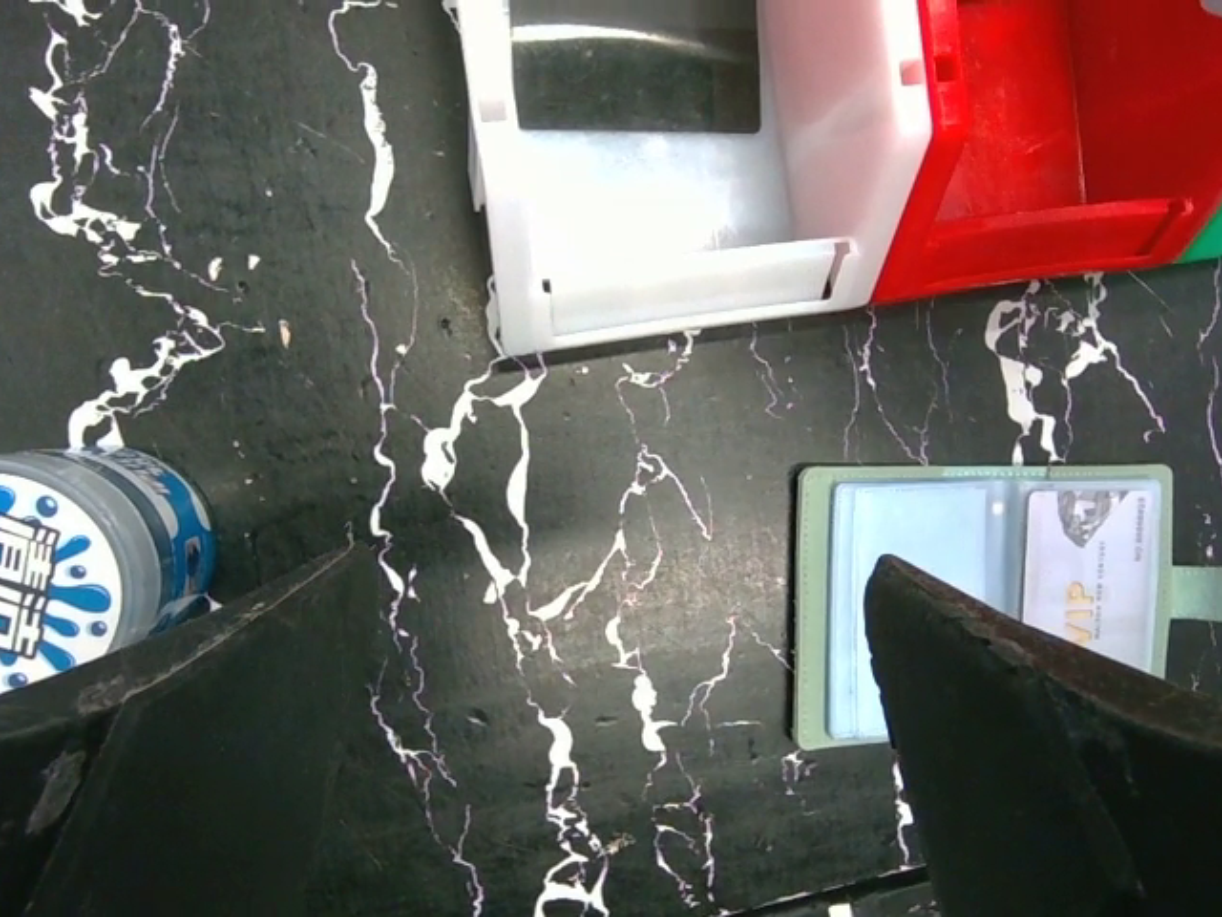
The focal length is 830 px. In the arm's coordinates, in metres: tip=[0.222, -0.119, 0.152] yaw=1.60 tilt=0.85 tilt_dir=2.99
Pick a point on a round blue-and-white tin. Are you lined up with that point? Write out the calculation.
Round blue-and-white tin: at (21, 558)
Going straight down, the gripper lands at: (539, 500)
Error right in the image ~ -0.129 m
Error up in the image ~ -0.005 m
Image right, in the arm's axes = (cos(yaw), sin(yaw)) = (cos(1.60), sin(1.60)) = (-0.029, 1.000)
Image up, in the arm's axes = (-sin(yaw), cos(yaw)) = (-1.000, -0.029)
Move = error right * image right + error up * image up = -0.129 * (-0.029, 1.000) + (-0.005) * (-1.000, -0.029) = (0.009, -0.129) m
Goal = tip + move = (0.222, -0.119) + (0.009, -0.129) = (0.231, -0.248) m
Distance to move = sqrt(0.009**2 + (-0.129)**2) = 0.129 m
Lined up (within 0.02 m)? 0.129 >= 0.02, so no
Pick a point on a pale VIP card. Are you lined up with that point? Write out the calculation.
Pale VIP card: at (1091, 526)
Going straight down, the gripper lands at: (539, 500)
Error right in the image ~ 0.210 m
Error up in the image ~ -0.012 m
Image right, in the arm's axes = (cos(yaw), sin(yaw)) = (cos(1.60), sin(1.60)) = (-0.029, 1.000)
Image up, in the arm's axes = (-sin(yaw), cos(yaw)) = (-1.000, -0.029)
Move = error right * image right + error up * image up = 0.210 * (-0.029, 1.000) + (-0.012) * (-1.000, -0.029) = (0.006, 0.210) m
Goal = tip + move = (0.222, -0.119) + (0.006, 0.210) = (0.228, 0.091) m
Distance to move = sqrt(0.006**2 + 0.210**2) = 0.210 m
Lined up (within 0.02 m)? 0.210 >= 0.02, so no
